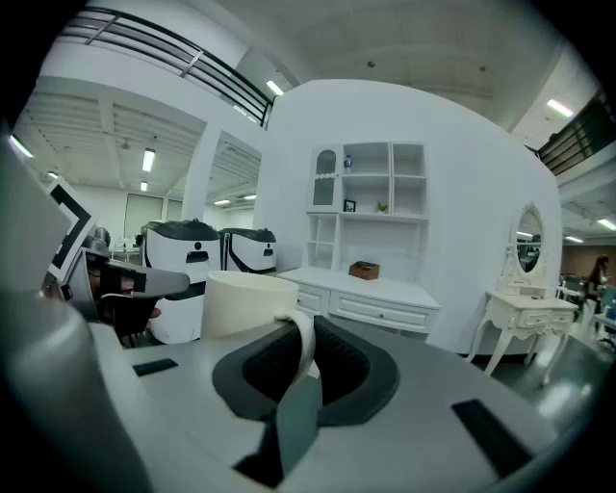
[request] At what distance from the camera does the spot at pixel <396, 156> appear?
[A] 0.49 metres
[B] 0.23 metres
[C] 1.08 metres
[reply] [C]
[request] What depth does the camera see the spot at pixel <272, 185> at?
[A] 1.91 metres
[B] 4.12 metres
[C] 0.88 metres
[reply] [A]
[request] Estimate the camera's range to the spot at pixel <327, 296>.
[A] 0.17 metres
[B] 0.08 metres
[C] 0.38 metres
[D] 0.83 metres
[reply] [D]
